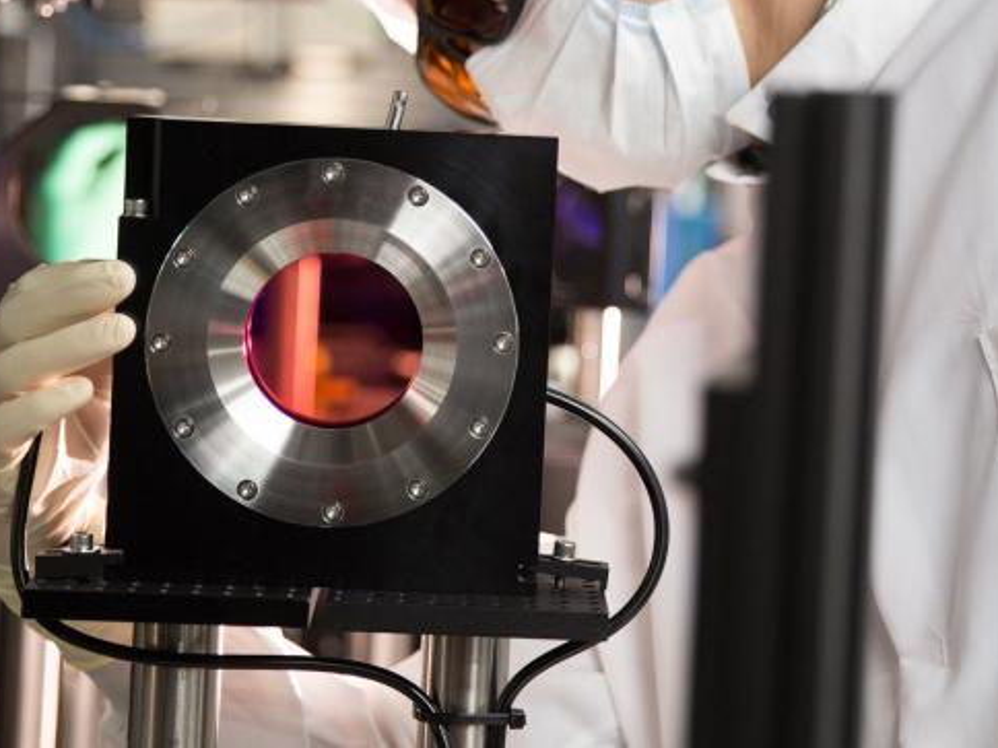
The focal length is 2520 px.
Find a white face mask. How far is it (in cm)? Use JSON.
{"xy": [619, 71], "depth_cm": 133.4}
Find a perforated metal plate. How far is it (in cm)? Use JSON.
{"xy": [279, 437], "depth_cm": 88.2}
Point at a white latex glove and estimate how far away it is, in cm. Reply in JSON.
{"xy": [48, 400], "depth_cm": 97.9}
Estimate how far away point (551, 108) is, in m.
1.368
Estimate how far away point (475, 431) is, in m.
0.866
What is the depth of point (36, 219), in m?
1.582
